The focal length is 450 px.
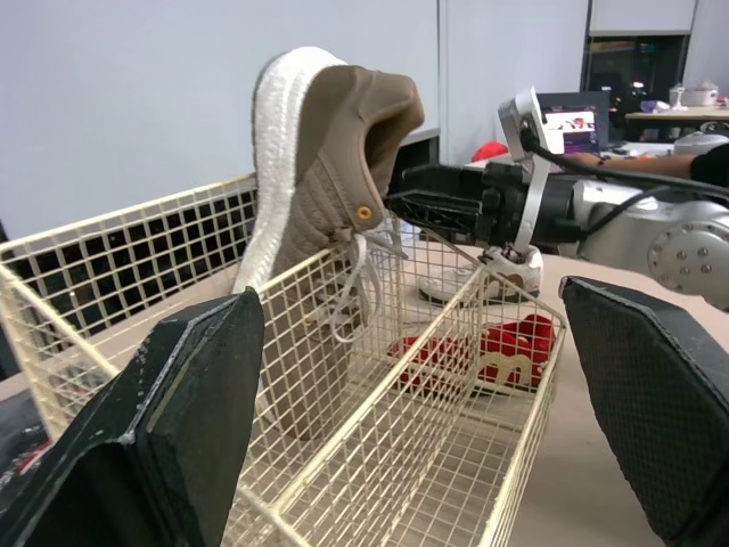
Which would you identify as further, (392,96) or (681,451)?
(392,96)

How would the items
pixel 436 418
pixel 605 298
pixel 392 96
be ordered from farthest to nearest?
pixel 436 418 > pixel 392 96 > pixel 605 298

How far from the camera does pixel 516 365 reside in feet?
1.370

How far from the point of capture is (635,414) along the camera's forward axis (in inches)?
2.89

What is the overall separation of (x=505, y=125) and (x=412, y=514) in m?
0.267

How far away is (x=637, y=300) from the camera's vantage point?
79mm

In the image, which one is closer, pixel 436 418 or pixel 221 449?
pixel 221 449

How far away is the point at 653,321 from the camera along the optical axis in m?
0.070

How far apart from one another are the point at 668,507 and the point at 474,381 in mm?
369

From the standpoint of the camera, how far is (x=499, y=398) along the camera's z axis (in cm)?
41.7

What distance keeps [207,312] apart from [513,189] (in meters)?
0.256

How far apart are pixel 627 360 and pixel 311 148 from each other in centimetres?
22.5

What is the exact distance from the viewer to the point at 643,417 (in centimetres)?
7.1

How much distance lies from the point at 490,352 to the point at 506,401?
0.047 meters

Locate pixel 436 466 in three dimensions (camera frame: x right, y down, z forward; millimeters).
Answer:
(54, 151, 344)

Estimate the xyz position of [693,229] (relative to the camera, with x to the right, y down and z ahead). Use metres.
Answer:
(0.189, -0.023, 0.259)

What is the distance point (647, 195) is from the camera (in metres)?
0.279

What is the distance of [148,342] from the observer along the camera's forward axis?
6.9 cm

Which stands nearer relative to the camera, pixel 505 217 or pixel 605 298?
pixel 605 298

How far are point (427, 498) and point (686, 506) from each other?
11.13 inches

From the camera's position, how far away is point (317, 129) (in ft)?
0.877

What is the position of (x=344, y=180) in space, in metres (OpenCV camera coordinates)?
(-0.013, -0.052, 0.263)

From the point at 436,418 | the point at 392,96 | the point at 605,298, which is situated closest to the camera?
the point at 605,298
